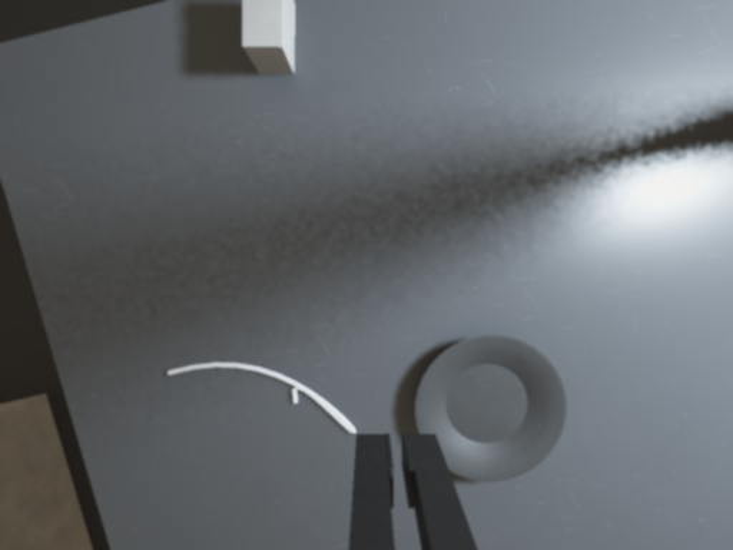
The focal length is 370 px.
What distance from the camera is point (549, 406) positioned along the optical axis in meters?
0.359

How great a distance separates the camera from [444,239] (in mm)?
361

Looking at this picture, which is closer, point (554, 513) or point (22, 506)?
point (554, 513)

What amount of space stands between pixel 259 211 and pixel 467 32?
26.2 cm

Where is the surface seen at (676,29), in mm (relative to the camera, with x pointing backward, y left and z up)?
(-345, -292, 231)

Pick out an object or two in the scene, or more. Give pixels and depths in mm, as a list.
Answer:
- block (269,35): 302 mm
- plate (491,407): 369 mm

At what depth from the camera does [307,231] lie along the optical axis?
362mm

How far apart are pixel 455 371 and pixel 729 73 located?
384mm

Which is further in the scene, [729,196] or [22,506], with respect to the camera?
[22,506]

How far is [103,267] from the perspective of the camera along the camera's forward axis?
366 millimetres

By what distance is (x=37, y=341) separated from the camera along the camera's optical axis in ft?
3.676

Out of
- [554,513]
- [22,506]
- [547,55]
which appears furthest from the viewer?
[22,506]

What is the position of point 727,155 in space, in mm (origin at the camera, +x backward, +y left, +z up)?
(-353, -348, 115)

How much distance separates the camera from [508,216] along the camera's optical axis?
0.359 meters

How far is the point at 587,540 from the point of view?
0.382 metres

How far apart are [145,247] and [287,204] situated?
14.8cm

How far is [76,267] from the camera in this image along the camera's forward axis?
14.42 inches

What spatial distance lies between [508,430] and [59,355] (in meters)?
0.463
